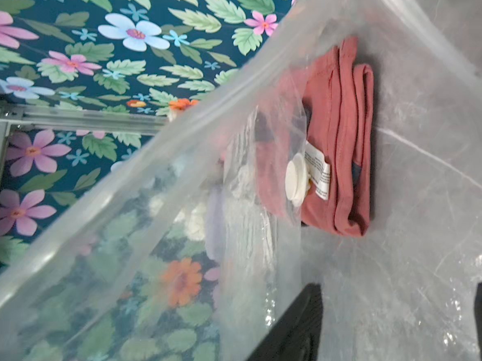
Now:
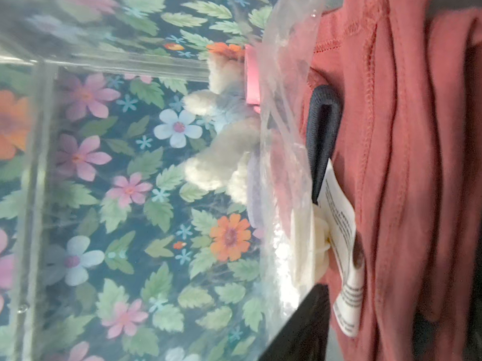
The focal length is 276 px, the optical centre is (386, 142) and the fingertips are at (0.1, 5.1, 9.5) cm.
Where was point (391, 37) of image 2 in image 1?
[339, 75]
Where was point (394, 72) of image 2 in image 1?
[340, 87]
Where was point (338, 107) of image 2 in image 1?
[307, 112]
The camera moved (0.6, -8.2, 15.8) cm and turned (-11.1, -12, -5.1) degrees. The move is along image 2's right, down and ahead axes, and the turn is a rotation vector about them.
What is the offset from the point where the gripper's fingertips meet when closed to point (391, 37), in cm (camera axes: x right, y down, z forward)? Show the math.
In image 1: (339, 75)
Lens distortion: small, but non-square pixels can throw off triangulation
Estimated depth ~ 9.0 cm
Right of the camera ~ 0.2 cm
Down from the camera ~ -3.2 cm
Offset = (right, down, depth) - fingertips = (0.2, -3.2, 9.0) - (0.1, 5.1, 9.5) = (0.1, -8.3, -0.5) cm
Between the fingers? no
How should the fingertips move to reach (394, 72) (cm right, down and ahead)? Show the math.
In image 1: (340, 87)
Lens distortion: small, but non-square pixels can throw off triangulation
Estimated depth ~ 8.8 cm
Right of the camera = (x - centre x) * depth / focal length = (394 - 386) * 8.8 / 276 = 0.3 cm
Down from the camera = (y - centre y) * depth / focal length = (72 - 142) * 8.8 / 276 = -2.2 cm
Offset = (right, down, depth) - fingertips = (0.3, -2.2, 8.8) - (0.1, 5.1, 9.5) = (0.2, -7.3, -0.7) cm
Between the fingers? no
